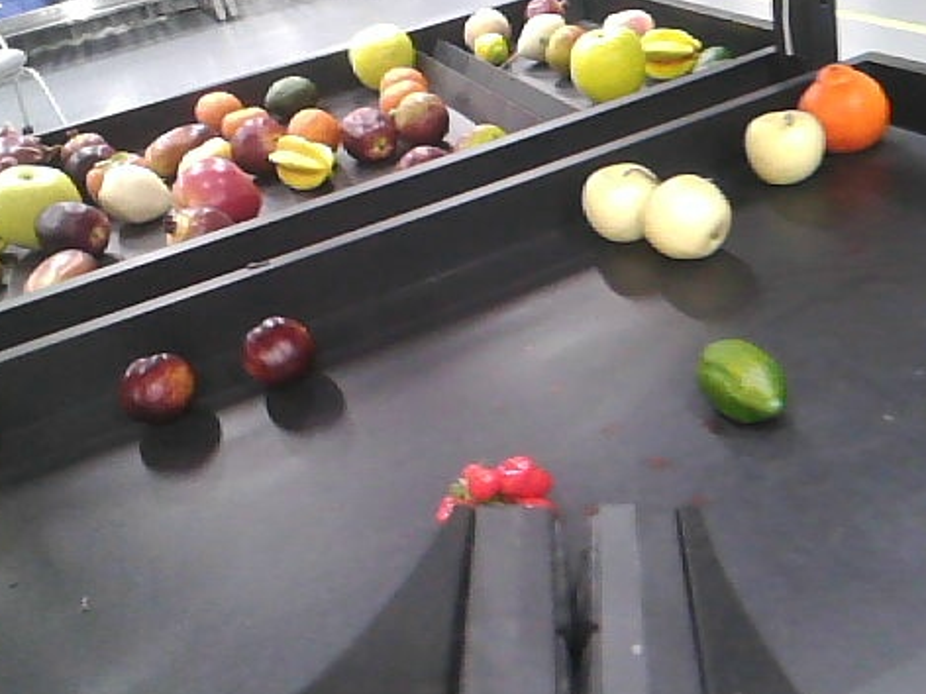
Estimate the green fruit seen at (740, 377)'s real width, not how big it looks in the image. Report lengths in m. 0.074 metres
From the camera's point of view, is the green fruit seen at (740, 377) or the orange seen at (848, 102) farther away? the orange
